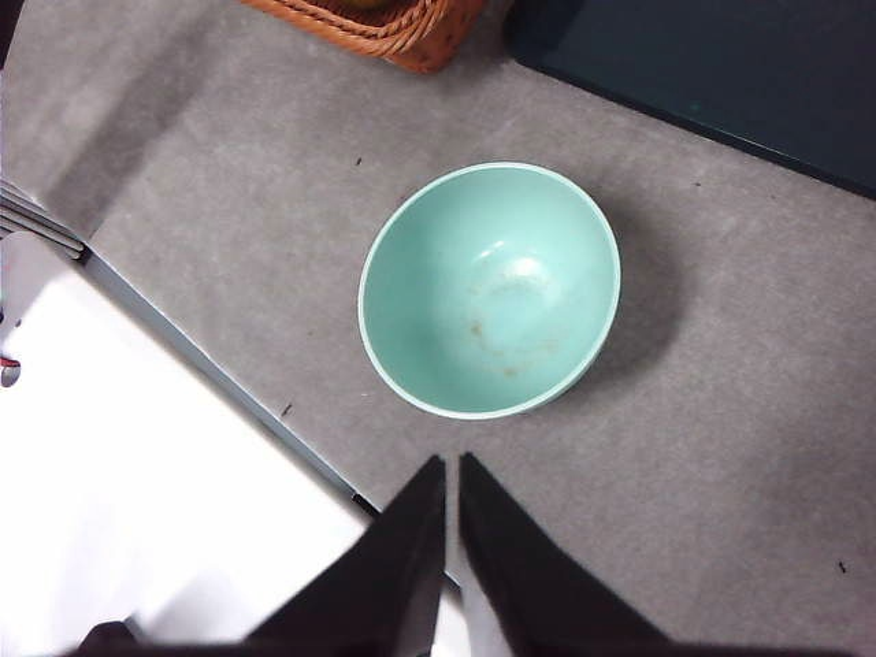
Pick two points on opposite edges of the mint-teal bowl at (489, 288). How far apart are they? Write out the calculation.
Real size ~ 12.0 cm
Opposite edges: (357, 290), (620, 290)
Size in the image = 620 - 357 = 263 px
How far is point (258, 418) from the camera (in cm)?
36.3
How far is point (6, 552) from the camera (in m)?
0.392
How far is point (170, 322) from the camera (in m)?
0.401
